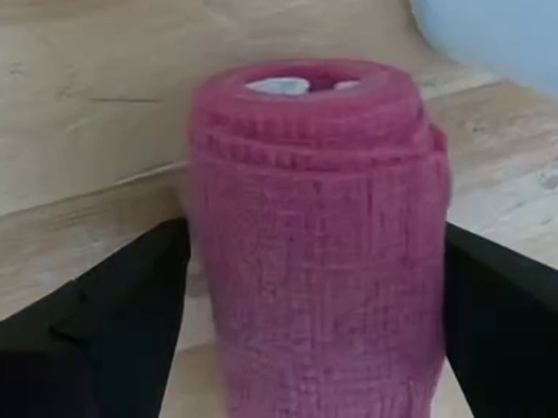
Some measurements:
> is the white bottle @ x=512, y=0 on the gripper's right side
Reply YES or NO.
YES
